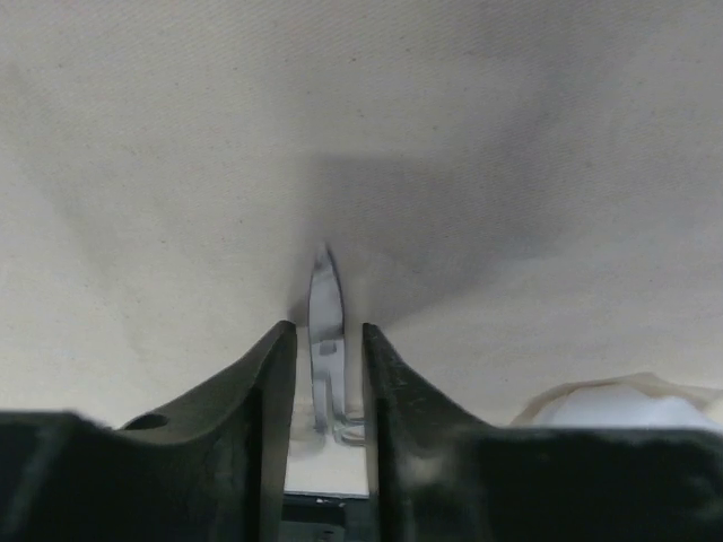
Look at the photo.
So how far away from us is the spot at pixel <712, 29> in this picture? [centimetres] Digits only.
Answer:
8.5
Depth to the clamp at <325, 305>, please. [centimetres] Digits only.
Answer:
14.1
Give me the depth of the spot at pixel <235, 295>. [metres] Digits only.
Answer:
0.141
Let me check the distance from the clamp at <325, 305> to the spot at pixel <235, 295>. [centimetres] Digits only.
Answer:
2.7
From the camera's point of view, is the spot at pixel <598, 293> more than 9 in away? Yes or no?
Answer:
no
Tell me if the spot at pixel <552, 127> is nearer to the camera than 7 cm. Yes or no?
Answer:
no
